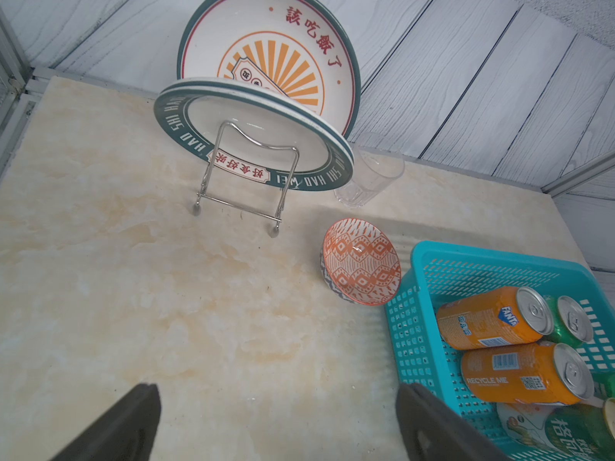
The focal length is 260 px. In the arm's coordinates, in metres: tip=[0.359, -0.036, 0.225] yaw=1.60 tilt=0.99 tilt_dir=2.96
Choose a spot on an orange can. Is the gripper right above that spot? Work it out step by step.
Orange can: at (539, 372)
Spot straight below the gripper: (209, 389)
Offset right in the image ≈ 0.347 m
Offset up in the image ≈ 0.015 m
Image right, in the arm's axes = (cos(yaw), sin(yaw)) = (cos(1.60), sin(1.60)) = (-0.029, 1.000)
Image up, in the arm's axes = (-sin(yaw), cos(yaw)) = (-1.000, -0.029)
Move = offset right × image right + offset up × image up = 0.347 × (-0.029, 1.000) + 0.015 × (-1.000, -0.029) = (-0.025, 0.347) m
Goal = tip + move = (0.359, -0.036) + (-0.025, 0.347) = (0.334, 0.311) m
Distance to move = √((-0.025)² + 0.347²) = 0.348 m
Lined up (within 0.02 m)? 0.348 ≥ 0.02, so no
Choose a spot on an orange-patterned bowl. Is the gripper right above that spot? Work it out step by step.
Orange-patterned bowl: at (360, 263)
Spot straight below the gripper: (209, 389)
Offset right in the image ≈ 0.201 m
Offset up in the image ≈ 0.153 m
Image right, in the arm's axes = (cos(yaw), sin(yaw)) = (cos(1.60), sin(1.60)) = (-0.029, 1.000)
Image up, in the arm's axes = (-sin(yaw), cos(yaw)) = (-1.000, -0.029)
Move = offset right × image right + offset up × image up = 0.201 × (-0.029, 1.000) + 0.153 × (-1.000, -0.029) = (-0.159, 0.197) m
Goal = tip + move = (0.359, -0.036) + (-0.159, 0.197) = (0.200, 0.161) m
Distance to move = √((-0.159)² + 0.197²) = 0.253 m
Lined up (within 0.02 m)? 0.253 ≥ 0.02, so no
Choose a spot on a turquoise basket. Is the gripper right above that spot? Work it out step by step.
Turquoise basket: at (452, 272)
Spot straight below the gripper: (209, 389)
Offset right in the image ≈ 0.308 m
Offset up in the image ≈ 0.132 m
Image right, in the arm's axes = (cos(yaw), sin(yaw)) = (cos(1.60), sin(1.60)) = (-0.029, 1.000)
Image up, in the arm's axes = (-sin(yaw), cos(yaw)) = (-1.000, -0.029)
Move = offset right × image right + offset up × image up = 0.308 × (-0.029, 1.000) + 0.132 × (-1.000, -0.029) = (-0.141, 0.304) m
Goal = tip + move = (0.359, -0.036) + (-0.141, 0.304) = (0.218, 0.268) m
Distance to move = √((-0.141)² + 0.304²) = 0.335 m
Lined up (within 0.02 m)? 0.335 ≥ 0.02, so no
